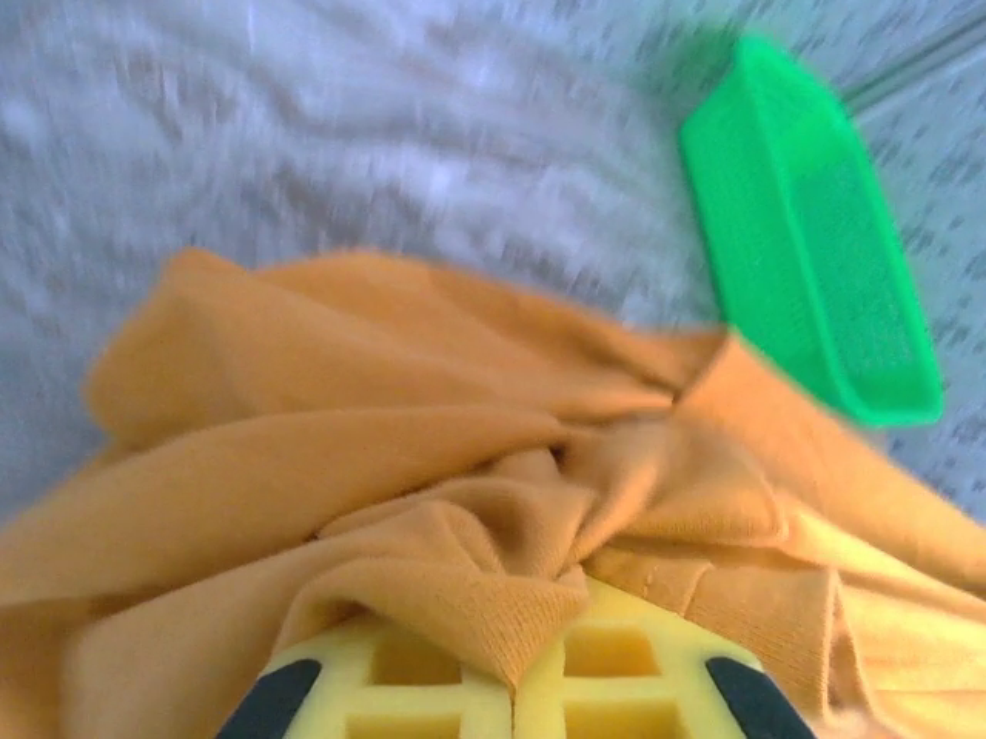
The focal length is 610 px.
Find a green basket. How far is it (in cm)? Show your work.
Location: (792, 242)
Edges: (736, 44), (858, 421)
Size in pixels = √((858 - 736)² + (421 - 44)²) = 396 px
Actual size ≈ 34.3 cm
Depth = focal length × actual size / size in pixels = 610 × 34.3 / 396 = 52.8 cm
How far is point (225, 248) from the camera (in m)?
0.29
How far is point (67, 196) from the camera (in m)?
0.25
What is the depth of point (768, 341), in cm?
51.4
